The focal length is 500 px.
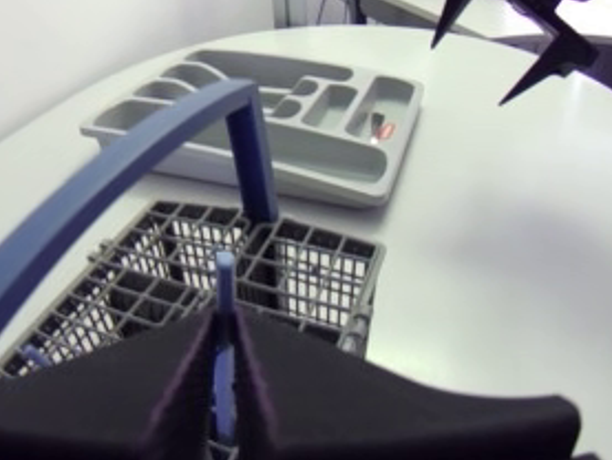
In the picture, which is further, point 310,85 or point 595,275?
point 310,85

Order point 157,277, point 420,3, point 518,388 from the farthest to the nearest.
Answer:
point 420,3 → point 518,388 → point 157,277

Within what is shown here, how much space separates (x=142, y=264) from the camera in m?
0.26

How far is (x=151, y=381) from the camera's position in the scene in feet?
0.19

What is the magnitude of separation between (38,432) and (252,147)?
219mm

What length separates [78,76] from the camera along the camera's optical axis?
30.83 inches

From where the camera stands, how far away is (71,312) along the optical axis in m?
0.23

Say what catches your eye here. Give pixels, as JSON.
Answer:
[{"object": "thin blue-handled utensil", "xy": [224, 281]}]

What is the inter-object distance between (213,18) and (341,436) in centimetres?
122.8

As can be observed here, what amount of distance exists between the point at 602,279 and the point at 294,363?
430mm

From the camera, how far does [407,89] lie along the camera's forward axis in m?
0.66

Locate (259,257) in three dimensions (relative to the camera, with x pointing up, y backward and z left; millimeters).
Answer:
(-15, -261, 24)

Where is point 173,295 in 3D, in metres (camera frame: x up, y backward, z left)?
(-0.034, -0.250, 0.067)

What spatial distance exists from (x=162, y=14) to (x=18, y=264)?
0.98 meters

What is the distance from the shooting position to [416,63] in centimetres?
80.9

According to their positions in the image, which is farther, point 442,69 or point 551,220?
point 442,69

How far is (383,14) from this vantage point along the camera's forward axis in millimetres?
1327

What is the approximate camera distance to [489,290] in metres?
0.40
